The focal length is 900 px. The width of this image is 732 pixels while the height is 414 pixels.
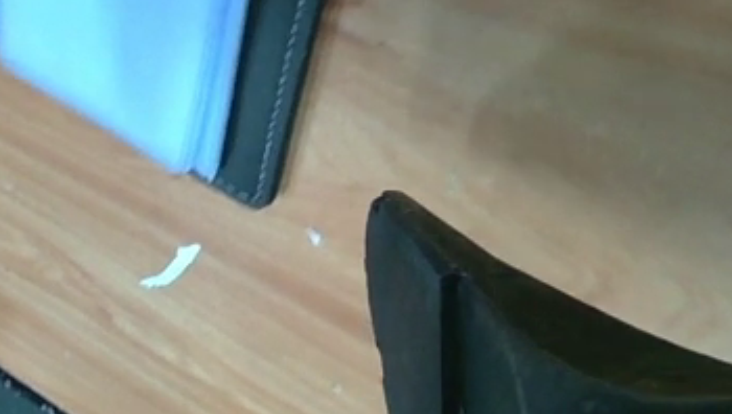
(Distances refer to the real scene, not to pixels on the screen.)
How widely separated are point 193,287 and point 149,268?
0.050ft

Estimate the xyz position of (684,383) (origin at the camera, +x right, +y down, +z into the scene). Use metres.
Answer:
(0.023, 0.013, 0.073)

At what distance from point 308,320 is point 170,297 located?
0.05 metres

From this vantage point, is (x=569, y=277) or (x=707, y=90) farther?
(x=569, y=277)

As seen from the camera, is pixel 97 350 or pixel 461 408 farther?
pixel 97 350

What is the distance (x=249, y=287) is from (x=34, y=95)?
0.07 m

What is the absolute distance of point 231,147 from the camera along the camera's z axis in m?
0.18

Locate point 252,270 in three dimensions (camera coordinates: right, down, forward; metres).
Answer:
(-0.028, 0.015, 0.216)

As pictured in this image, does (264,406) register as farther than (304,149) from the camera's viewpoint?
Yes

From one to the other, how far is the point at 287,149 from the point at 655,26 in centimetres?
7.8

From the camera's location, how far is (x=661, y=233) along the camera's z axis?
155 mm

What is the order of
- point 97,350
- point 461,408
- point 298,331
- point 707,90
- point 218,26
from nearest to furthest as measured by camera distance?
1. point 461,408
2. point 707,90
3. point 218,26
4. point 298,331
5. point 97,350

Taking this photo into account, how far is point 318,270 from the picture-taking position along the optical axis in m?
0.20

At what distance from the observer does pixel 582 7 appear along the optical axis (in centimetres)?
13.8

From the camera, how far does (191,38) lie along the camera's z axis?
167mm

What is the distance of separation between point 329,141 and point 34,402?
0.712 ft

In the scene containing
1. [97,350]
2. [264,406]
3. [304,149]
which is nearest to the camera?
[304,149]

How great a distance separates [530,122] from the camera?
0.506 feet

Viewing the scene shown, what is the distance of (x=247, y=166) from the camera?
18.6cm

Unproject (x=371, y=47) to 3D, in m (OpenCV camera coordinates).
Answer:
(0.001, -0.028, 0.160)

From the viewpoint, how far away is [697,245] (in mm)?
153

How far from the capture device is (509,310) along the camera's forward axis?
94 millimetres

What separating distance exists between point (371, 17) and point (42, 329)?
0.630ft
